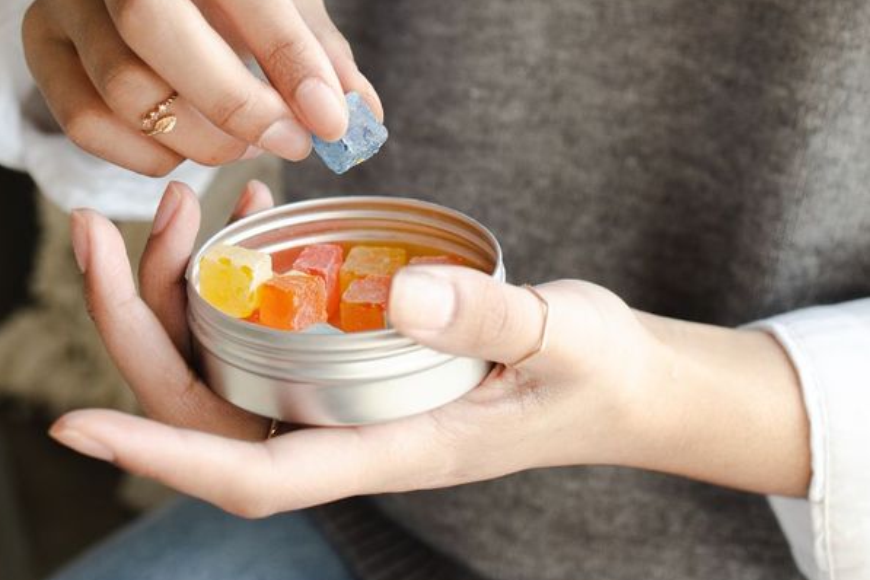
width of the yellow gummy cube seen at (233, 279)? To fit around the yellow gummy cube seen at (233, 279), the fingers should spread 1.7 cm.
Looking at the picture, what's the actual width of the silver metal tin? The width across the silver metal tin works out to 7.8 cm.
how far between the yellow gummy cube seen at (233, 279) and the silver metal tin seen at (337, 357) The yellow gummy cube seen at (233, 279) and the silver metal tin seen at (337, 357) sit about 4.6 cm from each other.
